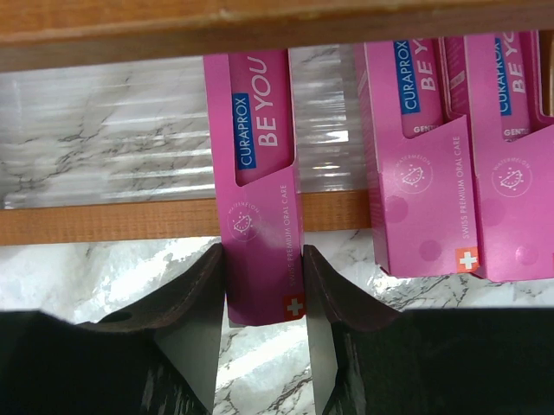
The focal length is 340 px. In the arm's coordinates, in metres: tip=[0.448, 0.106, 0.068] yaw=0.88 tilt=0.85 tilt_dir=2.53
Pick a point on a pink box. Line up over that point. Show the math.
Pink box: at (260, 212)
Where the gripper would land: (265, 254)
Gap right in the image ≈ 0.001 m
Gap up in the image ≈ 0.019 m
Image right, in the arm's axes = (cos(yaw), sin(yaw)) = (cos(0.88), sin(0.88)) = (0.637, 0.771)
Image up, in the arm's axes = (-sin(yaw), cos(yaw)) = (-0.771, 0.637)
Move = gap right × image right + gap up × image up = 0.001 × (0.637, 0.771) + 0.019 × (-0.771, 0.637) = (-0.014, 0.013) m
Goal = tip + move = (0.448, 0.106) + (-0.014, 0.013) = (0.434, 0.119) m
Distance to move = √((-0.014)² + 0.013²) = 0.019 m
Lined up to begin with (within 0.02 m)? 0.019 < 0.02, so yes
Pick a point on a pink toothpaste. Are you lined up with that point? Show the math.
Pink toothpaste: at (414, 55)
Where the gripper would land: (265, 254)
Gap right in the image ≈ 0.062 m
Gap up in the image ≈ 0.082 m
Image right, in the arm's axes = (cos(yaw), sin(yaw)) = (cos(0.88), sin(0.88)) = (0.637, 0.771)
Image up, in the arm's axes = (-sin(yaw), cos(yaw)) = (-0.771, 0.637)
Move = gap right × image right + gap up × image up = 0.062 × (0.637, 0.771) + 0.082 × (-0.771, 0.637) = (-0.024, 0.100) m
Goal = tip + move = (0.448, 0.106) + (-0.024, 0.100) = (0.424, 0.206) m
Distance to move = √((-0.024)² + 0.100²) = 0.103 m
Lined up (within 0.02 m)? 0.103 ≥ 0.02, so no
